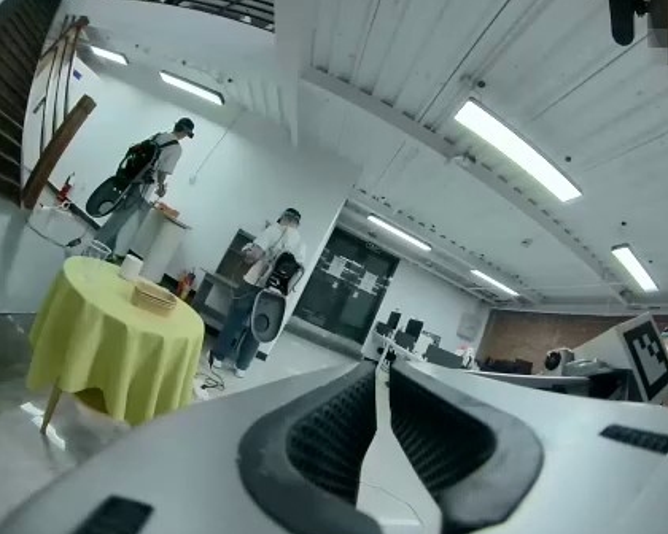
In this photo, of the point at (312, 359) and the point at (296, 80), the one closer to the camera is the point at (296, 80).
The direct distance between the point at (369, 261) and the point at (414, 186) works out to 6.8 feet.
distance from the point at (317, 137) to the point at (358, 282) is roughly 9.2 feet
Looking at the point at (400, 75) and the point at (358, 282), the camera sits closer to the point at (400, 75).
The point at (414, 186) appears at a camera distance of 9.8 feet.
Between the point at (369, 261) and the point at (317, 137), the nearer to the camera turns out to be the point at (317, 137).
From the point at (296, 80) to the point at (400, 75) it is 3.0 feet.
